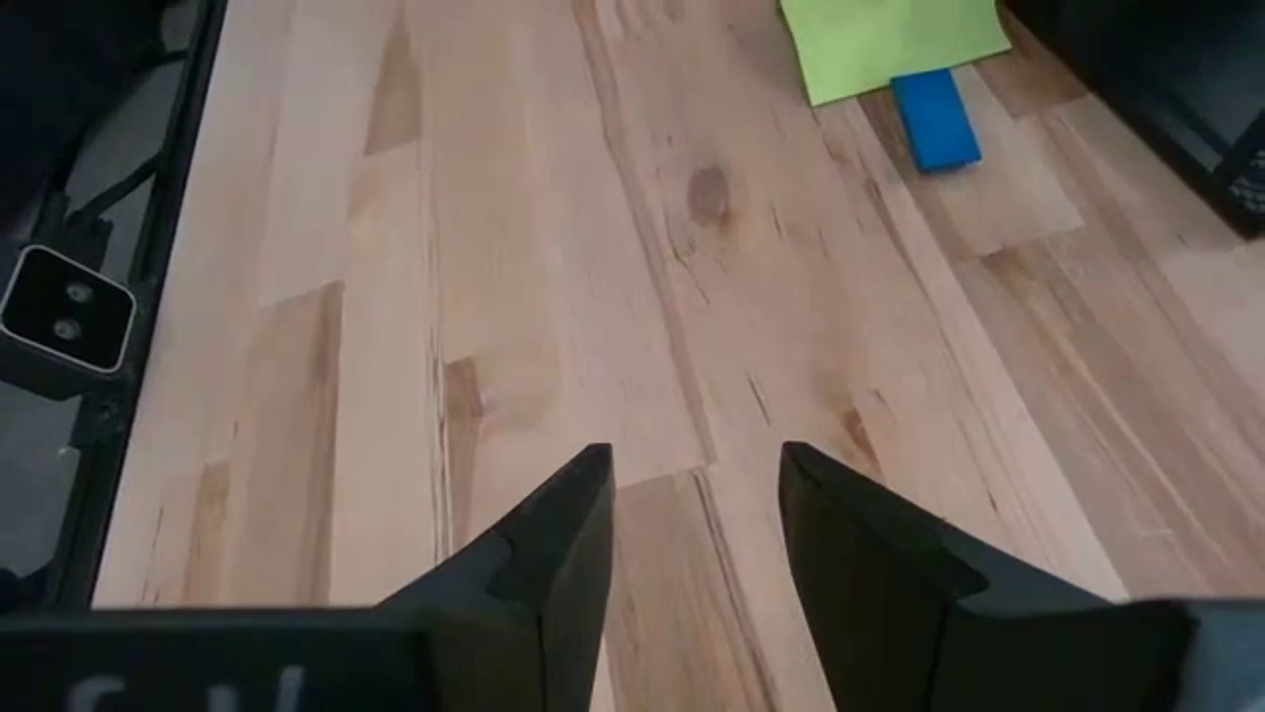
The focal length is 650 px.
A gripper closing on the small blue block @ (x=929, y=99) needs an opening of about 22 mm.
